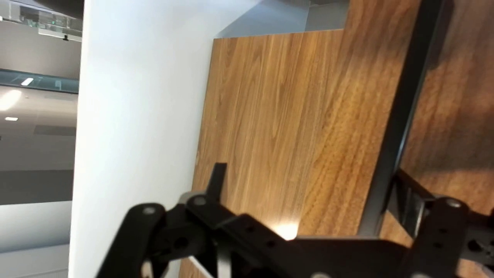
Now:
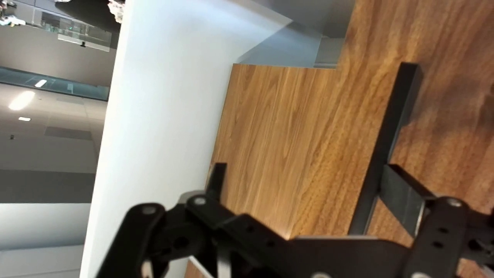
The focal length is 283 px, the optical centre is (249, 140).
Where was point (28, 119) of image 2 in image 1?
[16, 118]
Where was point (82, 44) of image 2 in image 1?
[65, 38]
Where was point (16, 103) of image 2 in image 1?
[2, 103]
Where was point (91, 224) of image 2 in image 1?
[73, 223]
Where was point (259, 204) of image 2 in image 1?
[249, 189]
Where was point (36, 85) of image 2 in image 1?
[22, 83]
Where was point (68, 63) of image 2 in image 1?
[53, 59]
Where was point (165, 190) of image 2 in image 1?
[151, 182]
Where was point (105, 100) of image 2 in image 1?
hidden
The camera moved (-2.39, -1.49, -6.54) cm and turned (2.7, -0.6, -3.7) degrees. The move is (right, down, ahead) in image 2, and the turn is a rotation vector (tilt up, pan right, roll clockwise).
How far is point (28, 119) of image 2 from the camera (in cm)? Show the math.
In image 1: (16, 118)
Lens distortion: small
Without the rotation = (16, 118) rotated by (-2.7, 0.6, 3.7) degrees = (23, 117)
Disparity in x = 23 - 28 = -5 px, too small to triangulate
Depth by eye ≈ 411.6 cm
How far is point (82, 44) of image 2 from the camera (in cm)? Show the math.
In image 1: (65, 38)
Lens distortion: small
Without the rotation = (65, 38) rotated by (-2.7, 0.6, 3.7) degrees = (79, 42)
Disparity in x = 79 - 82 = -3 px, too small to triangulate
Depth by eye ≈ 582.5 cm
